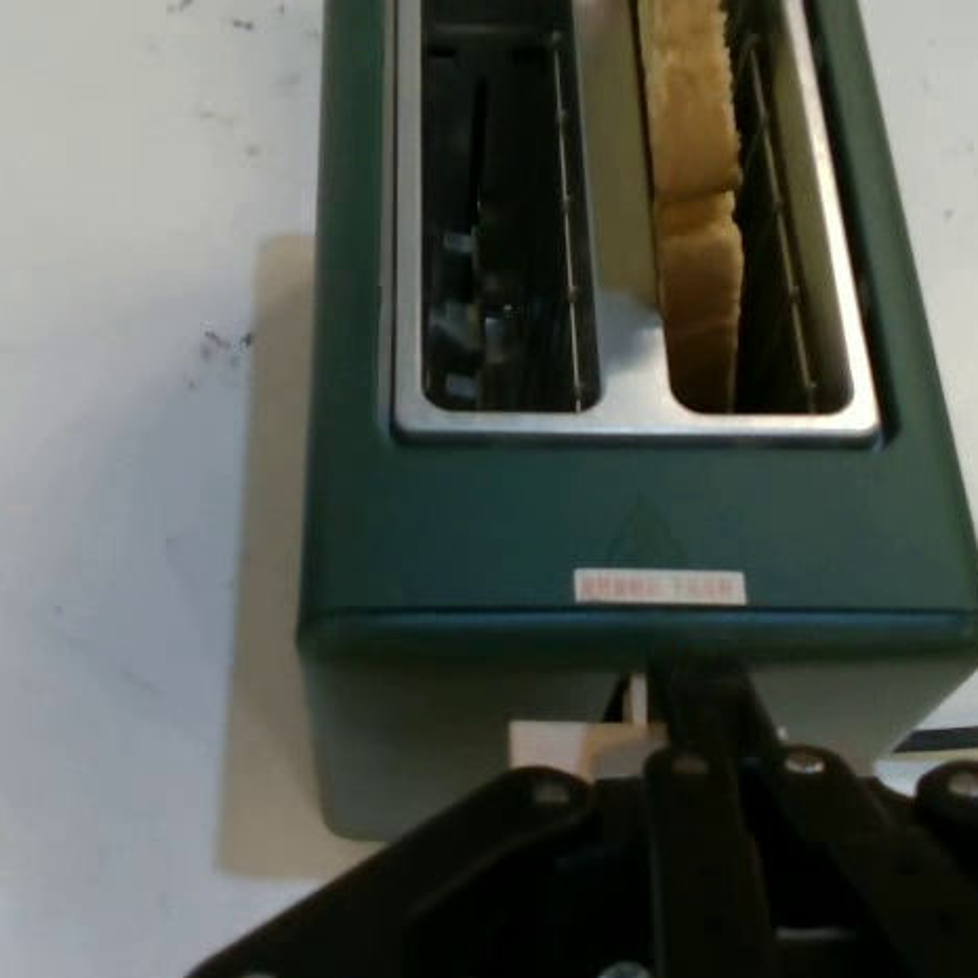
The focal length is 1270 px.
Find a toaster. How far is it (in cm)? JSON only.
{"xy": [537, 524], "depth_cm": 22.5}
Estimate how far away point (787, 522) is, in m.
0.23
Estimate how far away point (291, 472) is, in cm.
40.5
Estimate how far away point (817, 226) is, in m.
0.27
